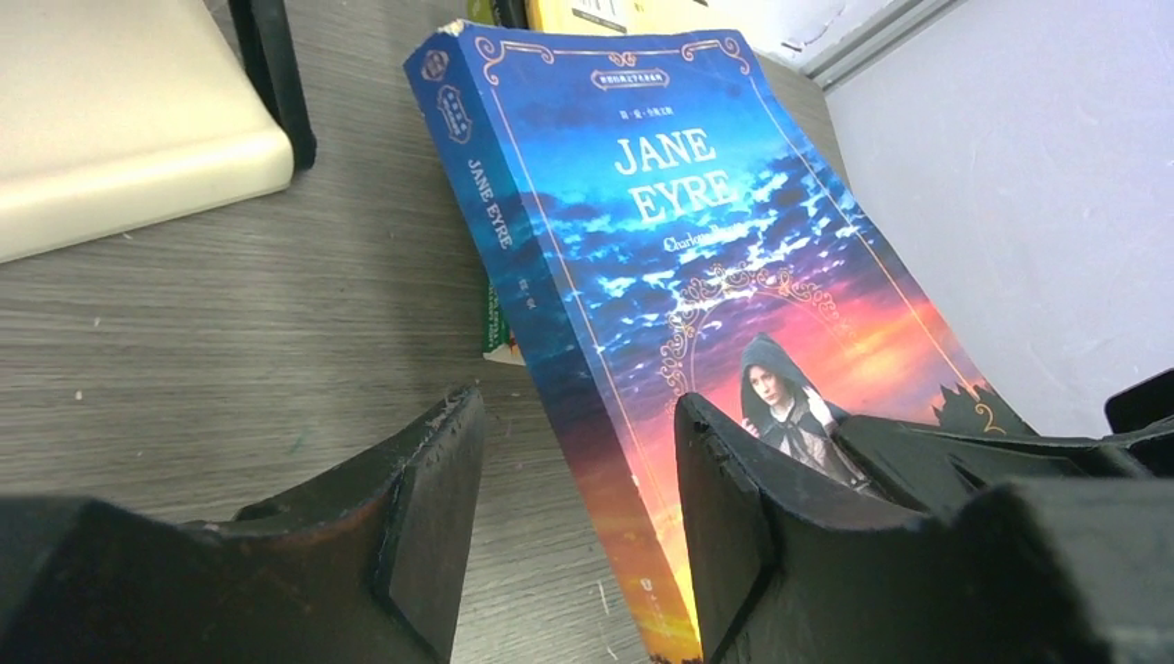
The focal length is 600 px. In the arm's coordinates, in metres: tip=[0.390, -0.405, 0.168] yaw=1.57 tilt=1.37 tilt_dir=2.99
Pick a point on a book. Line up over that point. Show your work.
Book: pixel (698, 273)
Going straight down, the gripper lands at: (379, 495)
Offset right in the image ≈ 0.060 m
Offset up in the image ≈ 0.064 m
Image right, in the arm's axes = (cos(yaw), sin(yaw)) = (cos(1.57), sin(1.57)) = (0.001, 1.000)
Image up, in the arm's axes = (-sin(yaw), cos(yaw)) = (-1.000, 0.001)
Move = offset right × image right + offset up × image up = 0.060 × (0.001, 1.000) + 0.064 × (-1.000, 0.001) = (-0.064, 0.060) m
Target = tip + move = (0.390, -0.405) + (-0.064, 0.060) = (0.326, -0.345) m
Distance to move = √((-0.064)² + 0.060²) = 0.088 m
Lined up before moving (within 0.02 m)? 0.088 ≥ 0.02, so no
